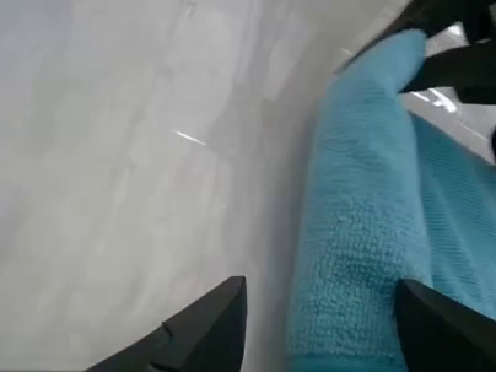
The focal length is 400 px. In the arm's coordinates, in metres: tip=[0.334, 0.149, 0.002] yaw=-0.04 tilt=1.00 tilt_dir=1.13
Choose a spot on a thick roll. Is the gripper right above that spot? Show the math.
Thick roll: pixel (357, 265)
Where the gripper would land: (319, 293)
Gap right in the picture ≈ 0.009 m
Gap up in the picture ≈ 0.008 m
Picture right, in the arm's axes = (cos(yaw), sin(yaw)) = (cos(-0.04), sin(-0.04)) = (0.999, -0.040)
Picture up, in the arm's axes = (-sin(yaw), cos(yaw)) = (0.040, 0.999)
Move = gap right × picture right + gap up × picture up = 0.009 × (0.999, -0.040) + 0.008 × (0.040, 0.999) = (0.009, 0.008) m
Target = tip + move = (0.334, 0.149) + (0.009, 0.008) = (0.343, 0.157) m
Length of the move = √(0.009² + 0.008²) = 0.012 m
Lined up (within 0.02 m)? 0.012 < 0.02, so yes
